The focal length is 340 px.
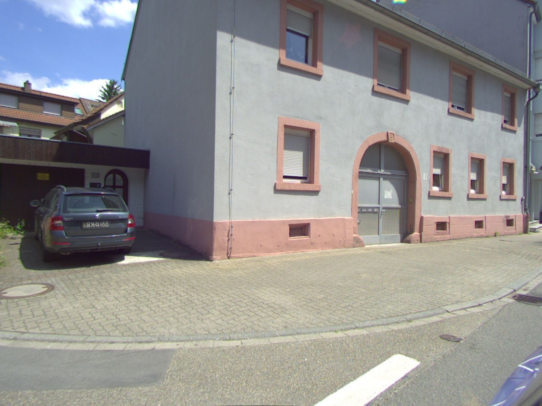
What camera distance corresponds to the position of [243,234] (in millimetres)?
7721

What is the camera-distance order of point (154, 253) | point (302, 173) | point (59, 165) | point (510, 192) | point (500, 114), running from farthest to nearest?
1. point (510, 192)
2. point (500, 114)
3. point (59, 165)
4. point (302, 173)
5. point (154, 253)

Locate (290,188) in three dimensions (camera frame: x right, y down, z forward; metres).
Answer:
(0.49, -0.35, 8.53)

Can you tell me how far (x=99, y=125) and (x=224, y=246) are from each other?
1032 cm

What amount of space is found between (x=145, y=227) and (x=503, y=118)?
1522 cm

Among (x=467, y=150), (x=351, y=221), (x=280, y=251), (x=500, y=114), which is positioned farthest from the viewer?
(x=500, y=114)

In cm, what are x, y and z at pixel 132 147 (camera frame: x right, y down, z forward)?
(-559, -218, 1338)

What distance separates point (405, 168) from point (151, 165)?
28.8ft

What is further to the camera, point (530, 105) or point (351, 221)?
point (530, 105)

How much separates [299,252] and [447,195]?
6.99 meters

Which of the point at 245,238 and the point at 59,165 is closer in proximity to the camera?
the point at 245,238

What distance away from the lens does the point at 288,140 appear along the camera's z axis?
8.67 meters

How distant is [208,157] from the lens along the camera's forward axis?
7.62 meters

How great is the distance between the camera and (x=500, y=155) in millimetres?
14493

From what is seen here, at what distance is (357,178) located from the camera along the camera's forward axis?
9876mm

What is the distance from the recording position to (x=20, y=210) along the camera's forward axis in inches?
389

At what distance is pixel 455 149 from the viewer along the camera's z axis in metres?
12.7

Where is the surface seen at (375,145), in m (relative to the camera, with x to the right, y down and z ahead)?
(3.27, -1.73, 10.67)

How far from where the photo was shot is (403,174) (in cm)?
1148

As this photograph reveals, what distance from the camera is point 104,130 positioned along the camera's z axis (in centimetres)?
1446

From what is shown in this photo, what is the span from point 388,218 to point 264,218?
16.3ft

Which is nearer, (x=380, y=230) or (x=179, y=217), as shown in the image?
(x=179, y=217)

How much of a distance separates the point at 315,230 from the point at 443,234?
5.92 m
